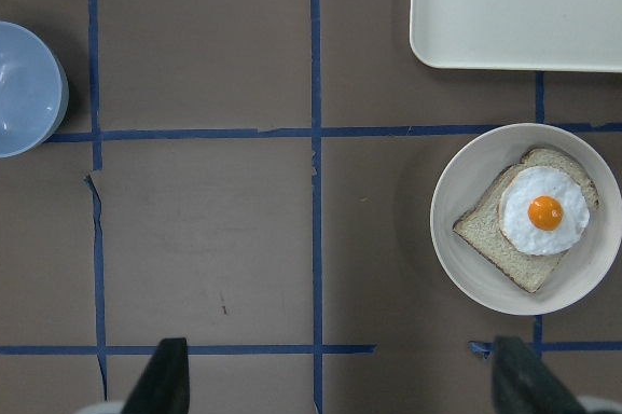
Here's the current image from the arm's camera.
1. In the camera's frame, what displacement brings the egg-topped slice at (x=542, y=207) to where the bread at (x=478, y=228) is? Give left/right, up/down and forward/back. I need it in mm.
Left by 61 mm, down by 22 mm, forward by 13 mm
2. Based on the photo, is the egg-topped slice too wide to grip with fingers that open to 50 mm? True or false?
True
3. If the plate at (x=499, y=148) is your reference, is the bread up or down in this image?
Down
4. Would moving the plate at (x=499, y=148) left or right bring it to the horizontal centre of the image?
Left
